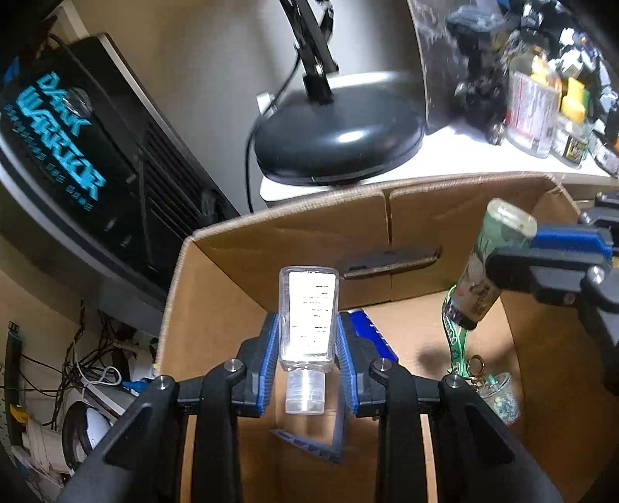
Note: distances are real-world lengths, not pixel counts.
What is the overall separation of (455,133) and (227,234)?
0.197 metres

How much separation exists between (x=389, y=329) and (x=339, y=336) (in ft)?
0.471

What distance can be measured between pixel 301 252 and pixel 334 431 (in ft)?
0.558

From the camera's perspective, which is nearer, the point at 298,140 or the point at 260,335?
the point at 260,335

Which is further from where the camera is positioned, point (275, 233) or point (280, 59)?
point (280, 59)

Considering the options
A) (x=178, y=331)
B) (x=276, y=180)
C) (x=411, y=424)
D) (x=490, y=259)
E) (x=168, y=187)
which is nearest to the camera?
(x=411, y=424)

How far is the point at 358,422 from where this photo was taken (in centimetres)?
18.2

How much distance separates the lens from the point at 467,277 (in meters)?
0.090

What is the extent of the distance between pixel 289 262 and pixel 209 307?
0.067 meters

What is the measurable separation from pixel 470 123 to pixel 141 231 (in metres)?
0.296

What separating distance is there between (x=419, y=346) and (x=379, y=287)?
74 millimetres

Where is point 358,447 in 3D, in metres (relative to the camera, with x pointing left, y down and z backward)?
(-0.045, 0.174, -0.168)

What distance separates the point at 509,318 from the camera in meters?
0.179

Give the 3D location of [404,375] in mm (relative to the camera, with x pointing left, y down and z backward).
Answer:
(-33, 39, -70)

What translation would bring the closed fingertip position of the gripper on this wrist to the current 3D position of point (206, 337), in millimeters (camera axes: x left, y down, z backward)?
(69, 18, -14)

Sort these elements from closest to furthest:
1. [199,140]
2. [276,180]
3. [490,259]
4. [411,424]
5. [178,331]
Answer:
[411,424]
[490,259]
[178,331]
[276,180]
[199,140]

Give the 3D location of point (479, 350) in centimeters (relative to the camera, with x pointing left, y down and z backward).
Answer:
(-16.9, 9.0, -18.0)

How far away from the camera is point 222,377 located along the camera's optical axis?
0.070 metres

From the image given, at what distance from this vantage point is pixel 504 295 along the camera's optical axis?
0.622 feet

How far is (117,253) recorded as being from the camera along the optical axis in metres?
0.142

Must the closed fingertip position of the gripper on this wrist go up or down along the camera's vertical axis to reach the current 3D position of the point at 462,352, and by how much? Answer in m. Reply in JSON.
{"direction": "down", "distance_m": 0.049}

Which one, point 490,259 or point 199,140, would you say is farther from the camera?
point 199,140

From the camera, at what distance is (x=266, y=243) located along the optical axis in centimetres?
15.8

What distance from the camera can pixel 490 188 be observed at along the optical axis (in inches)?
4.53

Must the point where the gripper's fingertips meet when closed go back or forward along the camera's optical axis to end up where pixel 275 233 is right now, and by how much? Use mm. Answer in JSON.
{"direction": "forward", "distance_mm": 21}

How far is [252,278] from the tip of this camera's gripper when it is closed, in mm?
80

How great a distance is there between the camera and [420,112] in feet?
0.498
